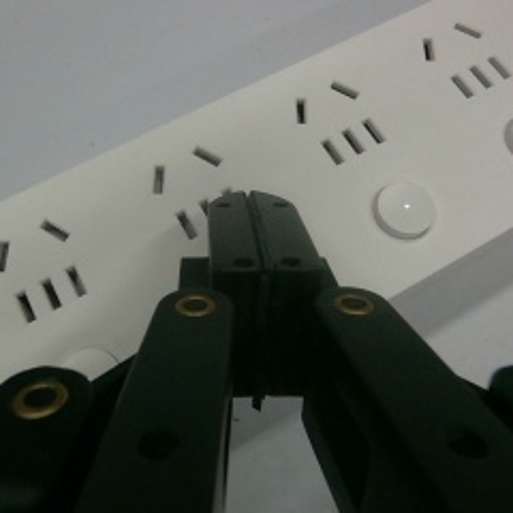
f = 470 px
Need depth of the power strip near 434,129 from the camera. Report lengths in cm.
It's about 12.1 centimetres away.
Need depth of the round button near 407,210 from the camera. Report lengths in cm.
It's about 11.2 centimetres away.
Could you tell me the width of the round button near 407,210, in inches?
The round button near 407,210: about 0.5 inches.
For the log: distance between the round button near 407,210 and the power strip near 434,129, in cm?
Around 2.6 centimetres.
